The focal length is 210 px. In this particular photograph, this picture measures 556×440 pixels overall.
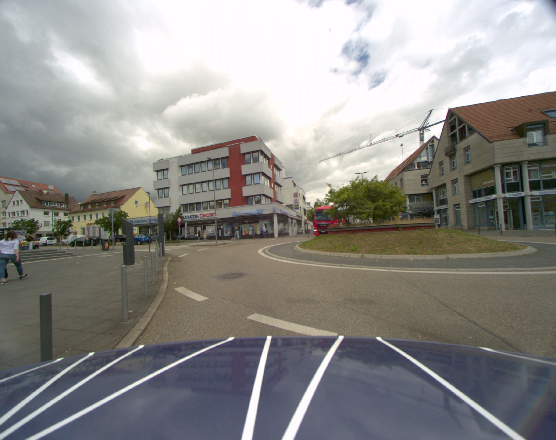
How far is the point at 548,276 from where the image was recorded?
6079mm

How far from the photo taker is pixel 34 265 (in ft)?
35.8

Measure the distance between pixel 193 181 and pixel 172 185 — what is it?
16.5ft

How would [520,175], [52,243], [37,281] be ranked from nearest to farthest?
[37,281]
[520,175]
[52,243]

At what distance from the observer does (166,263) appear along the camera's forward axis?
1064 centimetres

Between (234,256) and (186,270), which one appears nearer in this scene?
(186,270)

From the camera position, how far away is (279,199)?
42.1 metres

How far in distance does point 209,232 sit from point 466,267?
3188cm

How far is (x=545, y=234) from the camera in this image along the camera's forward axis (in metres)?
19.1

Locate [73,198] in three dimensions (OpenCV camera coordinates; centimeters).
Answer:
(-5954, -619, 5967)

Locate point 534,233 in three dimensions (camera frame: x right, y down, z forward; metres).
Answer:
(23.24, 1.24, 20.26)

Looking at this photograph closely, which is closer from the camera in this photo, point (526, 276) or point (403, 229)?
point (526, 276)

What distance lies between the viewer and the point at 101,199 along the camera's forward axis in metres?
49.8

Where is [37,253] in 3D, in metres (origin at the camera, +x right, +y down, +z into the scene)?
(-15.50, 2.15, 12.98)

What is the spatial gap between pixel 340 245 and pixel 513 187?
2491cm

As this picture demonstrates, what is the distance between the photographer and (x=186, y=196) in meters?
38.6

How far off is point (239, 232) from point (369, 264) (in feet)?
85.7

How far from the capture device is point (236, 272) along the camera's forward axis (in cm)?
819

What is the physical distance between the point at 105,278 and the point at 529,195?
3599cm

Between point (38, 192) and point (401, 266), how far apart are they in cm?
8019

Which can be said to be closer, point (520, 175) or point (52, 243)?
point (520, 175)

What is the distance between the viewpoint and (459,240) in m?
10.5

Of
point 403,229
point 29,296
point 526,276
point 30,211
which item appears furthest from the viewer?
point 30,211
